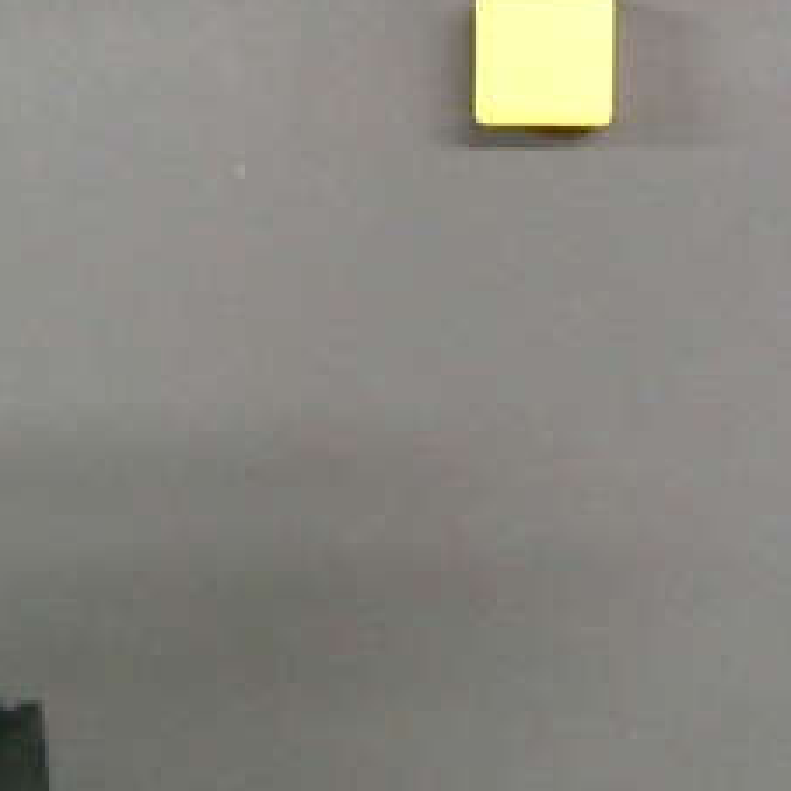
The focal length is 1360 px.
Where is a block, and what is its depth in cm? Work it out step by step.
Pixel: (540, 33)
Edge pixels: (479, 55), (615, 59)
Size in the image = sqrt((615 - 479)^2 + (59 - 55)^2) = 136 px
Actual size: about 5.0 cm
Distance from the camera = focal length * actual size / size in the image = 1360 * 5.0 / 136 = 50.0 cm
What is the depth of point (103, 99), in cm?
55.9
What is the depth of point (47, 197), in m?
0.566
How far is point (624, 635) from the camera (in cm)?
57.1
